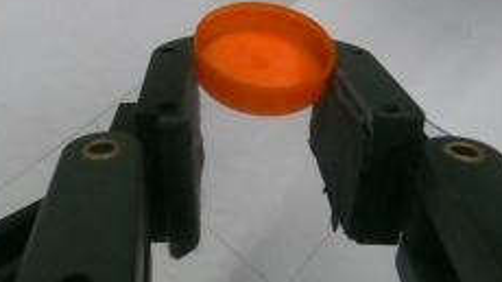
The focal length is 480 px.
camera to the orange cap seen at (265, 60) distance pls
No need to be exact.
Around 11 cm.

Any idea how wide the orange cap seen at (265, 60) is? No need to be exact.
I'd estimate 3 cm.

